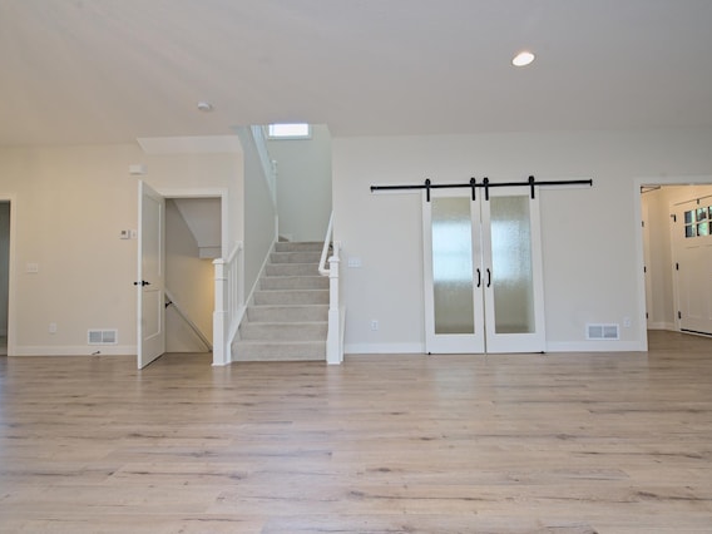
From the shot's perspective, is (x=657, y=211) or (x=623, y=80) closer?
(x=623, y=80)

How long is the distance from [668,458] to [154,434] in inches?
111

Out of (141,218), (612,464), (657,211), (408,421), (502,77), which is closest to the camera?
(612,464)

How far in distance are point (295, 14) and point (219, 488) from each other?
3.08 meters

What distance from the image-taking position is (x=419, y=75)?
3.39m

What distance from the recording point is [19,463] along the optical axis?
74.2 inches

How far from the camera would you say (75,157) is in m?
4.87

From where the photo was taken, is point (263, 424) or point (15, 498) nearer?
point (15, 498)

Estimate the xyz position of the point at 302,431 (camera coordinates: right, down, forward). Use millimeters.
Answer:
(-319, 997, 2183)

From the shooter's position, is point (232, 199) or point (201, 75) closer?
point (201, 75)

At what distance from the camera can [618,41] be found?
2938 millimetres

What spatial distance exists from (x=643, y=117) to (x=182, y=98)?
204 inches

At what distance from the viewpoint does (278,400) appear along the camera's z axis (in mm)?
2777

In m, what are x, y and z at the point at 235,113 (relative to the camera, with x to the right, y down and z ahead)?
(-1.35, -1.72, 4.07)

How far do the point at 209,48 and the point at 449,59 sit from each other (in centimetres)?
206

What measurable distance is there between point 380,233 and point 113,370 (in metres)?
3.36

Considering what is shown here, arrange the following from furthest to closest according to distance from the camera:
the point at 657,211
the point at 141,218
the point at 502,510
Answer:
1. the point at 657,211
2. the point at 141,218
3. the point at 502,510

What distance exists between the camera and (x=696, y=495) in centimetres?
144

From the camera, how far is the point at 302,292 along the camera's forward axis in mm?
4779

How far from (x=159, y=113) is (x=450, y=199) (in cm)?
354

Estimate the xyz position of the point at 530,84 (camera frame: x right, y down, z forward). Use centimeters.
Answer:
(175, -182, 352)

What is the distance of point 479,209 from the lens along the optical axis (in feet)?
14.7

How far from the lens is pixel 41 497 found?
5.19 ft
